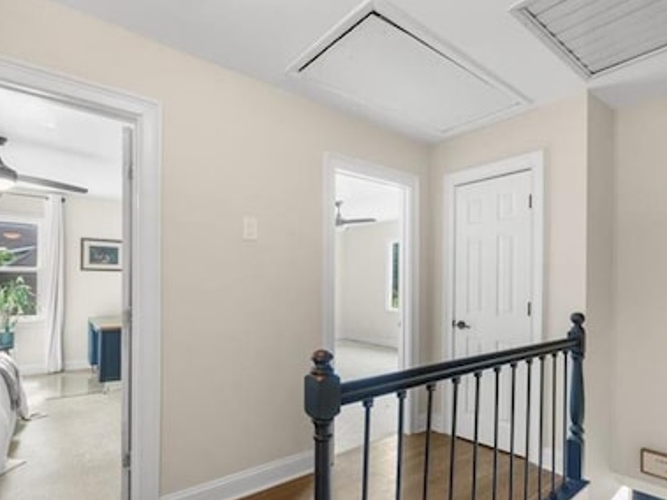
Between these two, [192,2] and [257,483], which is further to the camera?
[257,483]

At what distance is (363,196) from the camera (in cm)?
607

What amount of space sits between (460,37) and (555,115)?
104 cm

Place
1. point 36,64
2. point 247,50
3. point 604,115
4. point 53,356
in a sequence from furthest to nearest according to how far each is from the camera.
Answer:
point 53,356 > point 604,115 > point 247,50 > point 36,64

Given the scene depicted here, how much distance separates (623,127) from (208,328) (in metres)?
3.02

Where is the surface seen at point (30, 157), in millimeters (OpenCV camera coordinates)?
(-2962, -866, 4222)

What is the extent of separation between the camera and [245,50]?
221 centimetres

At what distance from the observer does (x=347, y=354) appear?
6.98m

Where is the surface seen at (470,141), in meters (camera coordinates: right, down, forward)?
(1.10, -0.82, 3.16)

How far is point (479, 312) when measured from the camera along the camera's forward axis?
2.95 metres

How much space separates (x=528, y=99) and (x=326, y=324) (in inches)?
78.1

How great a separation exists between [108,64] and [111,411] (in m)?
3.27

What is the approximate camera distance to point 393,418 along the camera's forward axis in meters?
3.56

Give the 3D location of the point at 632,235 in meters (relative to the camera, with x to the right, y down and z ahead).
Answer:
(2.04, -0.08, 2.59)

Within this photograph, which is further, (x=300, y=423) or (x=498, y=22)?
(x=300, y=423)

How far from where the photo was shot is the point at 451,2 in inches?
71.3

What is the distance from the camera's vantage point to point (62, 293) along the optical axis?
5713 mm

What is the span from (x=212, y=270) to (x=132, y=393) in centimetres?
73

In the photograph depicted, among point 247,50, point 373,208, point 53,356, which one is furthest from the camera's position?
point 373,208

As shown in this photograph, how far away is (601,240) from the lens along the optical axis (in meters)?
2.54

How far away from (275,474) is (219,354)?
32.8 inches

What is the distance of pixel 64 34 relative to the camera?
1925 millimetres

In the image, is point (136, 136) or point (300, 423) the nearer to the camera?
point (136, 136)
